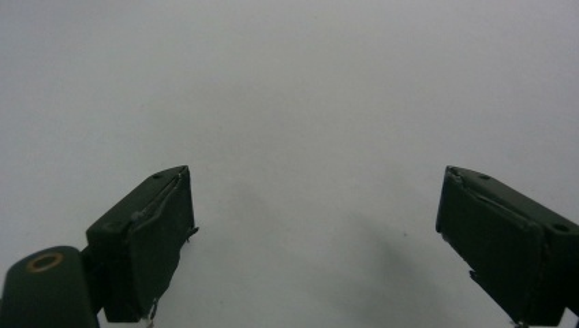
the surface at (287, 198)-to-surface at (542, 33) depth gap	0.099 metres
the surface at (92, 228)-to-surface at (564, 92) depth gap	0.130 metres
the surface at (186, 234)-to-surface at (322, 63) depth gap	0.074 metres
depth to the surface at (297, 260)	0.113 metres
the surface at (92, 228) to the surface at (542, 33) straight line	0.307 metres
true distance the surface at (287, 198) to the surface at (186, 234)	0.044 metres
point-to-point distance the surface at (297, 260)–the surface at (564, 92)	0.208 metres
